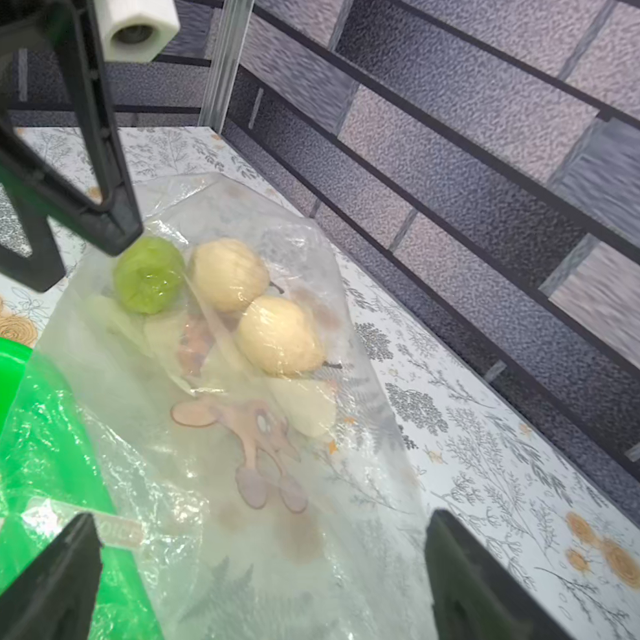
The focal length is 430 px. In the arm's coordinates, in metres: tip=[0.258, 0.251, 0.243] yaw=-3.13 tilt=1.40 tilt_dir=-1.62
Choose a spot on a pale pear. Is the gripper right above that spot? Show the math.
Pale pear: at (230, 274)
Going straight down, the gripper lands: below the image
Gap right in the image ≈ 0.020 m
Gap up in the image ≈ 0.310 m
Image right, in the arm's axes = (cos(yaw), sin(yaw)) = (cos(-3.13), sin(-3.13)) = (-1.000, -0.012)
Image up, in the arm's axes = (-sin(yaw), cos(yaw)) = (0.012, -1.000)
Move = gap right · image right + gap up · image up = 0.020 · (-1.000, -0.012) + 0.310 · (0.012, -1.000) = (-0.016, -0.310) m
Goal = tip + move = (0.258, 0.251) + (-0.016, -0.310) = (0.242, -0.059) m
Distance to move = √((-0.016)² + (-0.310)²) = 0.310 m
Lined up (within 0.02 m)? 0.310 ≥ 0.02, so no
